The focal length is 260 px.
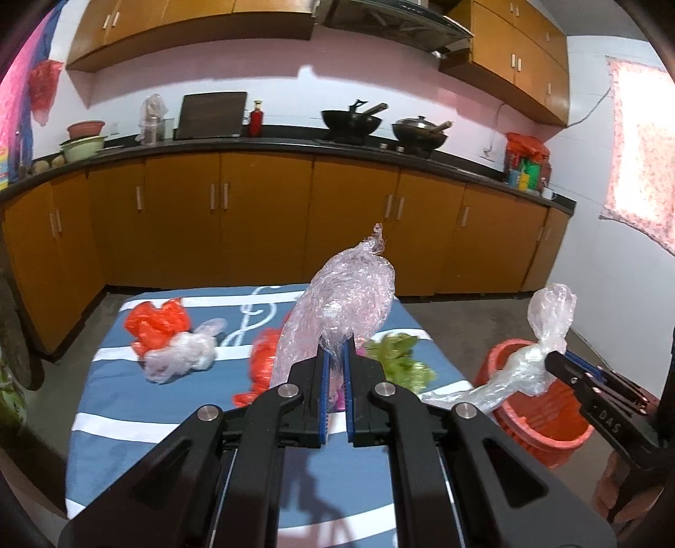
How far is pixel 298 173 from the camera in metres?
0.97

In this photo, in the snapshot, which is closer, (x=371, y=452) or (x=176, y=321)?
(x=371, y=452)

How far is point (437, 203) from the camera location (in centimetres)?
112.8

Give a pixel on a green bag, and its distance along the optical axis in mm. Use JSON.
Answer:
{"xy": [401, 365], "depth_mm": 262}

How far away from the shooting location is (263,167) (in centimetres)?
92.8

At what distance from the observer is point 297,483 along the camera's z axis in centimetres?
18.8

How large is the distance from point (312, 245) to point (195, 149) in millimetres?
654

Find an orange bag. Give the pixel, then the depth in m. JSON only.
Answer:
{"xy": [156, 323], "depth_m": 0.262}

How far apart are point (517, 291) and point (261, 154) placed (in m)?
1.80

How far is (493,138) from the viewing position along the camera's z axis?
4.985 feet

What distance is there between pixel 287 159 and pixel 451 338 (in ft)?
3.63

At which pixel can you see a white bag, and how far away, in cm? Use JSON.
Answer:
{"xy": [182, 356], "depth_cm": 26.6}

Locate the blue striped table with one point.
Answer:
(166, 427)

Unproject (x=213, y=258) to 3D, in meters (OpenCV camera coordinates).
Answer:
(-0.547, -0.069, 1.058)

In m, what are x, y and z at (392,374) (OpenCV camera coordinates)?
(0.057, 0.106, 0.254)

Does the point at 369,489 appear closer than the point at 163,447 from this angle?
No

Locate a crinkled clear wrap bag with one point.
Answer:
[342, 304]

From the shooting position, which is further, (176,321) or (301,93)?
(301,93)

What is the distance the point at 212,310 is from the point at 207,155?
0.76 meters

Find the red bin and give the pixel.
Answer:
[540, 405]

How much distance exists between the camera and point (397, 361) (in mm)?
265

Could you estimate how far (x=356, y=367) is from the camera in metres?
0.09

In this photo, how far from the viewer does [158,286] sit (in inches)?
41.89
